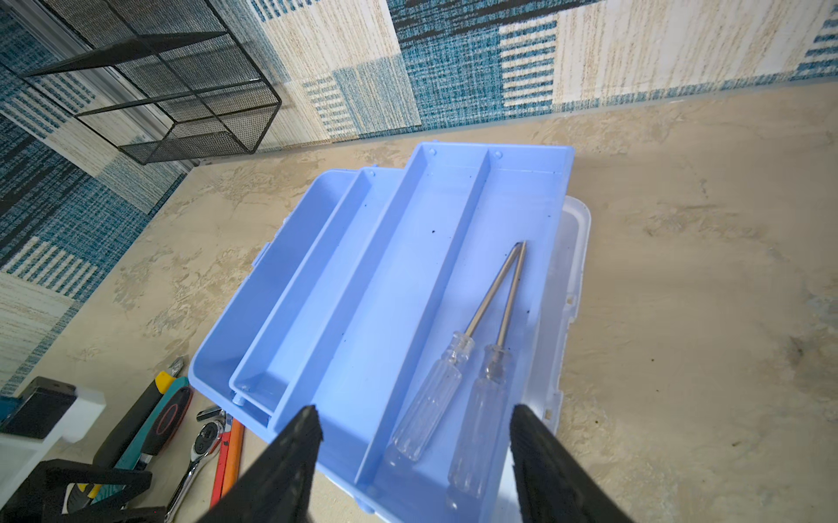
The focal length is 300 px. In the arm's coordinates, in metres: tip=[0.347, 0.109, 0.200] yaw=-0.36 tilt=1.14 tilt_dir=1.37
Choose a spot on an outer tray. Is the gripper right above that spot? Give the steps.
Outer tray: at (512, 217)
Going straight down, the gripper lands at: (453, 450)
Offset right in the picture ~ 0.055 m
Offset up in the picture ~ 0.136 m
Picture right, in the arm's axes = (cos(yaw), sin(yaw)) = (cos(-0.36), sin(-0.36)) = (0.936, -0.352)
Picture up, in the arm's axes = (-sin(yaw), cos(yaw)) = (0.352, 0.936)
Move = offset right * picture right + offset up * picture up = 0.055 * (0.936, -0.352) + 0.136 * (0.352, 0.936) = (0.099, 0.108) m
New position = tip + move = (0.347, 0.109) + (0.099, 0.108) = (0.446, 0.217) m
Distance to move = sqrt(0.099**2 + 0.108**2) = 0.147 m
Lined up (within 0.02 m)? 0.147 >= 0.02, so no
